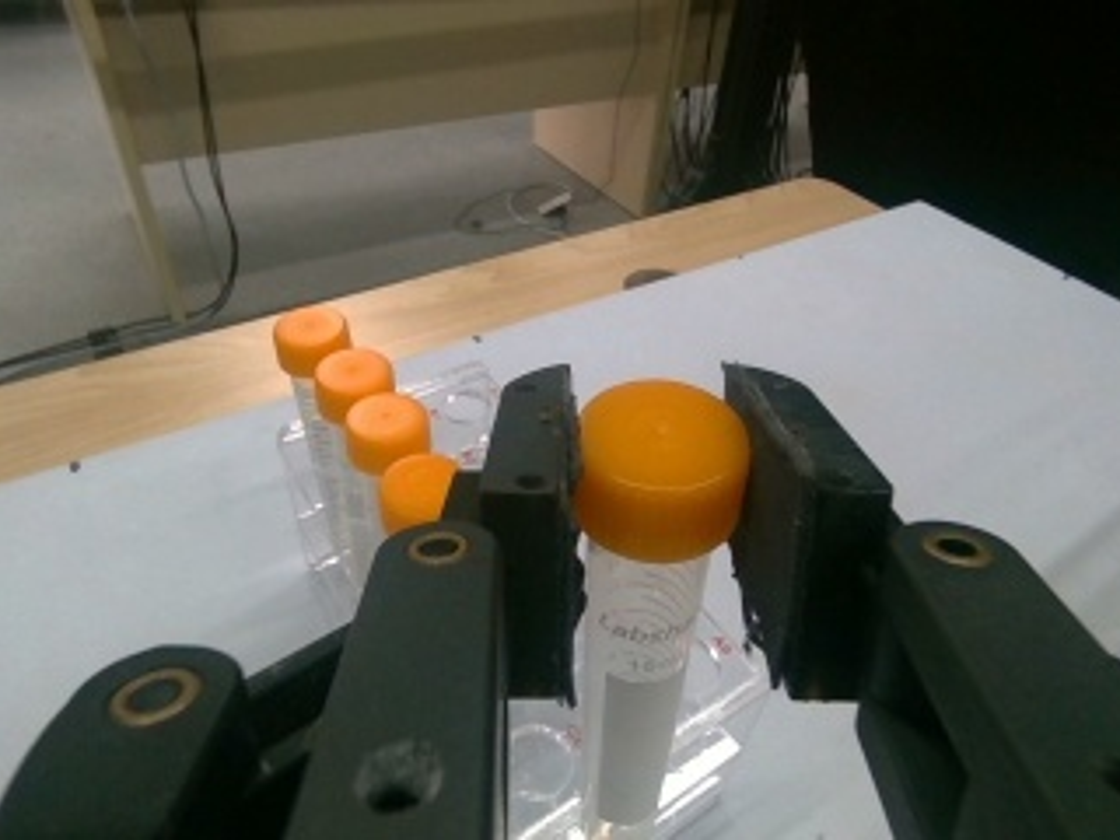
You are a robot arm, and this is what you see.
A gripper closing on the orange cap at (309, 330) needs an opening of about 21 mm.
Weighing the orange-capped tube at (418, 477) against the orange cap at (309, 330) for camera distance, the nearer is the orange-capped tube.
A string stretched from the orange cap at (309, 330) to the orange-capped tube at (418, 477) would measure 68 mm.
